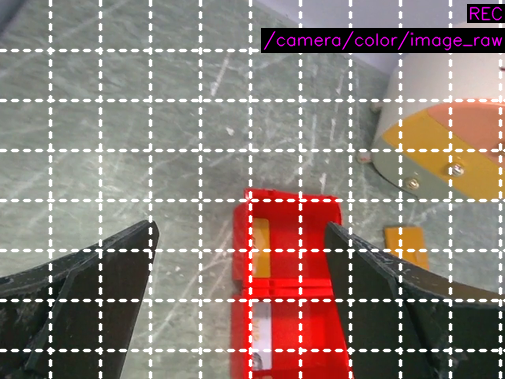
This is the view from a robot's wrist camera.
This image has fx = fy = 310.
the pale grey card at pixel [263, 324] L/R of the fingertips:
right
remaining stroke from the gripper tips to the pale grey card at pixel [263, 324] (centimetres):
5
